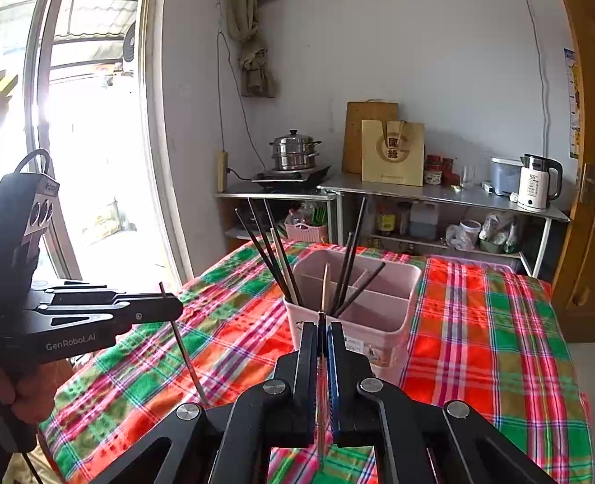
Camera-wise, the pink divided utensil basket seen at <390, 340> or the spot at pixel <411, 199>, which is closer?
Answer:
pink divided utensil basket seen at <390, 340>
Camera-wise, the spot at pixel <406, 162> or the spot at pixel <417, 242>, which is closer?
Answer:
spot at pixel <406, 162>
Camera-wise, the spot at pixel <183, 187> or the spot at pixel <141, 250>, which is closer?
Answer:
spot at pixel <183, 187>
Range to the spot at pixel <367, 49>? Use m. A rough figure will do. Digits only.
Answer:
1.3
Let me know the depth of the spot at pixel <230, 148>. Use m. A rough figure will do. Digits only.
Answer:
1.6
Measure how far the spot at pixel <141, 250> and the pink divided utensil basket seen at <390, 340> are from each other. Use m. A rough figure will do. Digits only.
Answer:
3.0
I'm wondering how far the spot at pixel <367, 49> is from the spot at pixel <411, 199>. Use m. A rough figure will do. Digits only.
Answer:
0.9
